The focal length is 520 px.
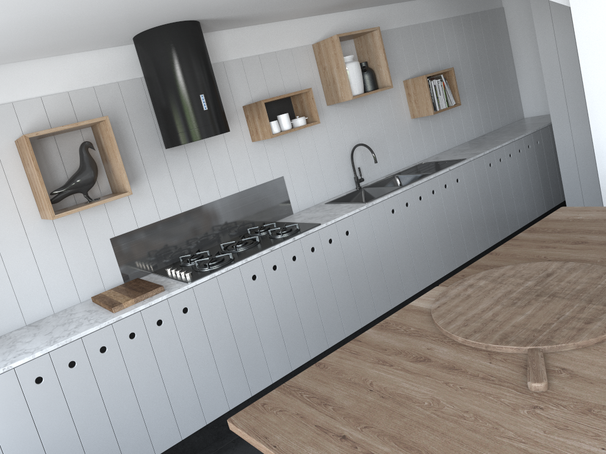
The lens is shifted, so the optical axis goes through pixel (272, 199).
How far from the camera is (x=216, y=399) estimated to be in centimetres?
290

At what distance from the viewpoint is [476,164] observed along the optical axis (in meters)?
4.26

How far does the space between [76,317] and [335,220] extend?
65.1 inches

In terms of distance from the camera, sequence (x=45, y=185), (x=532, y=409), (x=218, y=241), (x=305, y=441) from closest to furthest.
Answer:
(x=532, y=409) < (x=305, y=441) < (x=45, y=185) < (x=218, y=241)

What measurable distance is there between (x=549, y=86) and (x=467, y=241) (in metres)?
1.59

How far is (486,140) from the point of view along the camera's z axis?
4.88 metres

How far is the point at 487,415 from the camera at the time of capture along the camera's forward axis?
1163mm

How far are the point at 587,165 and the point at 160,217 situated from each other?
3613 millimetres

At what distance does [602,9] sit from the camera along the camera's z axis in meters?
2.97

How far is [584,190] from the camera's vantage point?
4.54 meters

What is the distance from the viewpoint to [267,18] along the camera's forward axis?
3635 millimetres

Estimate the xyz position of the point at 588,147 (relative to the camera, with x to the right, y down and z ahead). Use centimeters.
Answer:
(266, -44, 442)

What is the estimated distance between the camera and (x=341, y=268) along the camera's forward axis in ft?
11.2

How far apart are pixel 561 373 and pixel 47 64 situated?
288cm

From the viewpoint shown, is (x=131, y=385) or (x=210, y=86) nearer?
(x=131, y=385)

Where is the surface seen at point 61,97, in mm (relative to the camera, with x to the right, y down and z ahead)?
(-1218, -582, 3006)

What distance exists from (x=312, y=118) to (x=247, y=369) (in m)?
1.80

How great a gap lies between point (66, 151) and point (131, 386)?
1368 mm

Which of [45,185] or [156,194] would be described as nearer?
[45,185]

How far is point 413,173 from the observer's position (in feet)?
13.9

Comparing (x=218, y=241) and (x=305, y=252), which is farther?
(x=218, y=241)

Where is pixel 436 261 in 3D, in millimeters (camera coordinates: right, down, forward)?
(1240, 474, 3959)

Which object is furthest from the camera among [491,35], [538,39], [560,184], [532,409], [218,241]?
[491,35]
